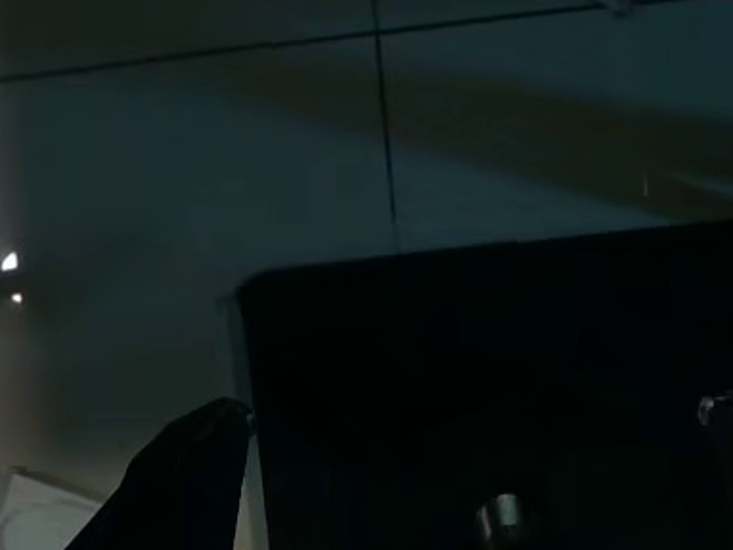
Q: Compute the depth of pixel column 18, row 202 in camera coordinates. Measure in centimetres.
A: Approximately 67.1 cm.
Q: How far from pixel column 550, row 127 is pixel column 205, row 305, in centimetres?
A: About 31.2 cm, straight-line.
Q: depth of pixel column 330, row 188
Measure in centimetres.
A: Looks like 63.9 cm.
